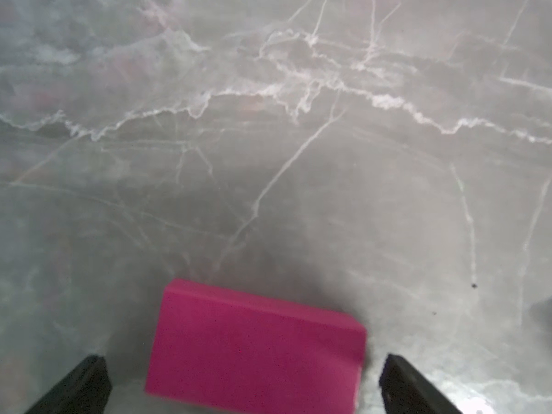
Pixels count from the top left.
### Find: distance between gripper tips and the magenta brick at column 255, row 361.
Roughly 0.8 centimetres.

